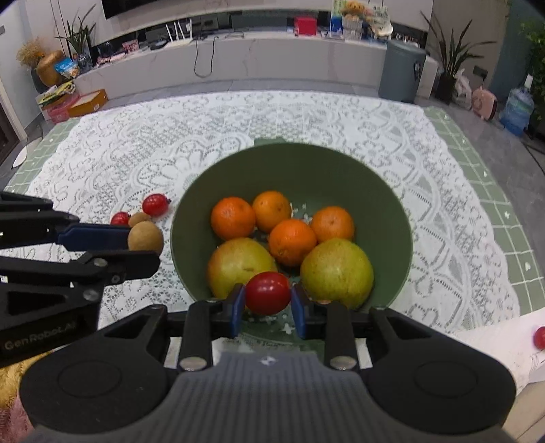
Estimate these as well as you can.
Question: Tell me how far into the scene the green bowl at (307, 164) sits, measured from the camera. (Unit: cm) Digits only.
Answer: 26.2

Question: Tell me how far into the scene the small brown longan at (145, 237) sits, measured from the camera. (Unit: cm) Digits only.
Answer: 14.7

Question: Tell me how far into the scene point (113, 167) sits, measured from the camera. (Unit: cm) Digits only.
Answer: 37.9

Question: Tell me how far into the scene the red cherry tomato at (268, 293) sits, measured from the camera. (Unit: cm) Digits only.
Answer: 13.6

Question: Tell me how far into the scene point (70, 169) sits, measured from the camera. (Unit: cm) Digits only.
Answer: 39.4

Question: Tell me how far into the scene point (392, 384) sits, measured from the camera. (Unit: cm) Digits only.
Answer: 4.6

